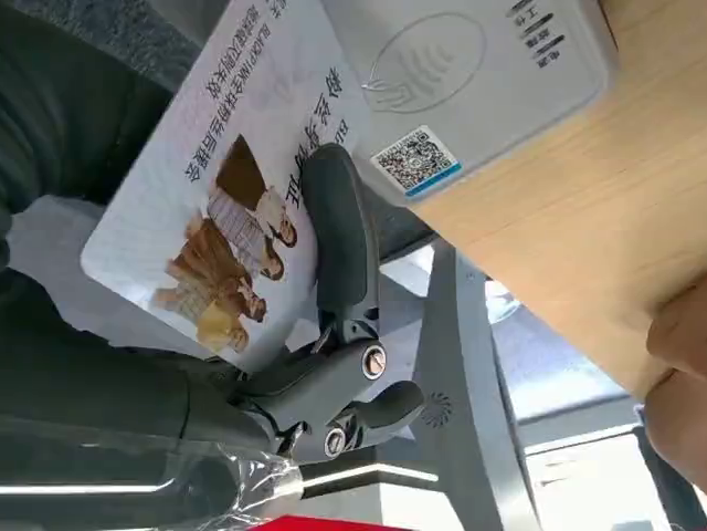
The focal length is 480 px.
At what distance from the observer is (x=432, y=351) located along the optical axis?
1.267 m

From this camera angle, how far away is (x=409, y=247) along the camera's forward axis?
55.26 inches

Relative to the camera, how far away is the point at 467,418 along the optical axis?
44.52 inches

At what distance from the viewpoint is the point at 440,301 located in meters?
1.308
